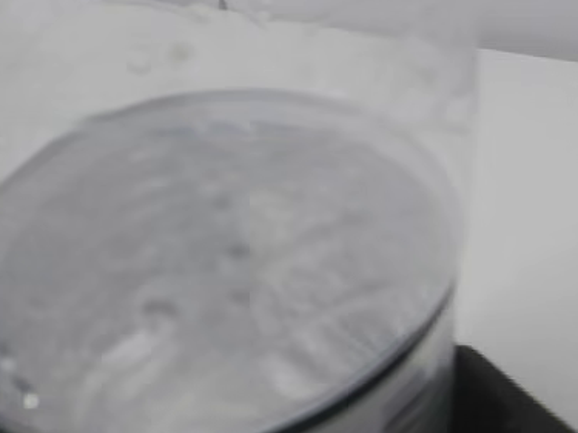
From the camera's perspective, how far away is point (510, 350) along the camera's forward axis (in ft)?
0.777

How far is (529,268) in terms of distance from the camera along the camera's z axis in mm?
268

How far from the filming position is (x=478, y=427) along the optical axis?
0.317 feet

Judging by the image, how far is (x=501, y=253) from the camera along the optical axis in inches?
10.91

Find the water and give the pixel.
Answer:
[204,278]

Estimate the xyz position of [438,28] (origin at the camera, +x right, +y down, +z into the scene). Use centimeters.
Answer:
(8.6, -10.9, 44.7)

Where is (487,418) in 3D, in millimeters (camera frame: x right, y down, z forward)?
(24, 25, 94)

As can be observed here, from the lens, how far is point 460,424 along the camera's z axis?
0.103 m

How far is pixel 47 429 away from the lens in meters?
0.104

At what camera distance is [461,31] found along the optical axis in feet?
1.445

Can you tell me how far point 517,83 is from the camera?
385 mm
